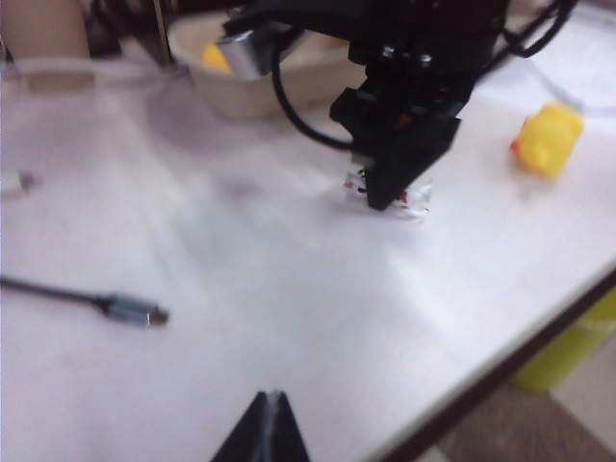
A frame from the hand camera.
Tell me the distance from the viewpoint to the surface at (x=521, y=210). Answer in a sentence.

Seen from the camera, the surface at (x=521, y=210) lies at a depth of 28.9 centimeters.

How much further away from here is the surface at (x=525, y=107) than the surface at (x=260, y=306)? Answer in a sentence.

Along the optical axis, the surface at (x=525, y=107) is offset behind the surface at (x=260, y=306) by 16.7 centimeters.

What depth would a depth sensor at the camera report for the surface at (x=99, y=57)? Answer in a sentence.

The surface at (x=99, y=57) appears at a camera distance of 41.4 centimeters.

Can you tell me which is farther away, the surface at (x=160, y=45) or the surface at (x=512, y=314)? Answer in a sentence.

Looking at the surface at (x=160, y=45) and the surface at (x=512, y=314), the one further back is the surface at (x=160, y=45).

Check whether the distance from the camera to the surface at (x=449, y=263) exceeds 10 centimeters. Write 1 for yes and 0 for no.

1

Straight-line distance, the surface at (x=521, y=210) to the surface at (x=99, y=57)? Answer in a sentence.

The surface at (x=521, y=210) and the surface at (x=99, y=57) are 39.2 centimeters apart.

Give the 3D distance separating the surface at (x=260, y=306) and the surface at (x=449, y=263). Answer in a sentence.

Between the surface at (x=260, y=306) and the surface at (x=449, y=263), the distance is 11.1 centimeters.

Please give distance of the surface at (x=512, y=314) from the surface at (x=160, y=45). Answer in a sentence.

The straight-line distance between the surface at (x=512, y=314) and the surface at (x=160, y=45) is 35.2 centimeters.

